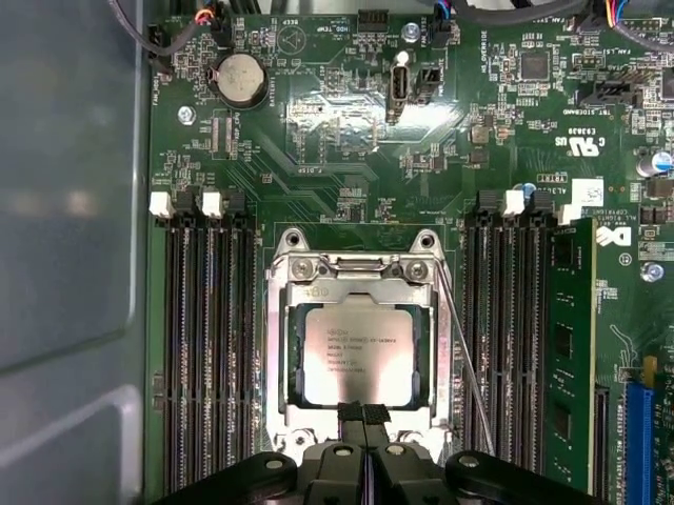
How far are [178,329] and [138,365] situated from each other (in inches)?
0.89

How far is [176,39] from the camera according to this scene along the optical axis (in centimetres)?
17.7

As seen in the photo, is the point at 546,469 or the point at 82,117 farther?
the point at 546,469

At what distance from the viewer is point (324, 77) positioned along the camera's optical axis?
0.175 meters

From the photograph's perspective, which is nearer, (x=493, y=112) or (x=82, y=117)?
(x=82, y=117)

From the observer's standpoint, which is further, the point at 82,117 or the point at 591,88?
the point at 591,88

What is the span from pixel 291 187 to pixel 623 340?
0.152 meters

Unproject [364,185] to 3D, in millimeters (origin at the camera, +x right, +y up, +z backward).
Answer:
(12, 30, -174)

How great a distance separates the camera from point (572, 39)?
172mm

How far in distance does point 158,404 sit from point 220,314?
1.85 inches

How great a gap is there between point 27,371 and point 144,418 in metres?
0.072

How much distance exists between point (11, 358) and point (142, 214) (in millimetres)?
79

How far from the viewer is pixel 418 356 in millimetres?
169

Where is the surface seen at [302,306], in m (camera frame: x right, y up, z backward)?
(-0.014, -0.020, -0.171)

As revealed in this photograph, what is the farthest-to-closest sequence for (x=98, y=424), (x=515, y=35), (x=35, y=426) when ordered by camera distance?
(x=515, y=35) > (x=98, y=424) > (x=35, y=426)

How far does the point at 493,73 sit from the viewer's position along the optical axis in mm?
173

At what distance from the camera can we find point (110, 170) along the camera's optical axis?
0.154m

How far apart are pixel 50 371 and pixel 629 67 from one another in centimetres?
24.1

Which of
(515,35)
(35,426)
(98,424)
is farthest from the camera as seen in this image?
(515,35)

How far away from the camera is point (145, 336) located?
0.577ft

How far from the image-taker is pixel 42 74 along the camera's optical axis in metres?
0.120

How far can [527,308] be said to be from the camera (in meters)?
0.168

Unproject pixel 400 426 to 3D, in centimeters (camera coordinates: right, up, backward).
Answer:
(2.6, -6.8, -16.6)
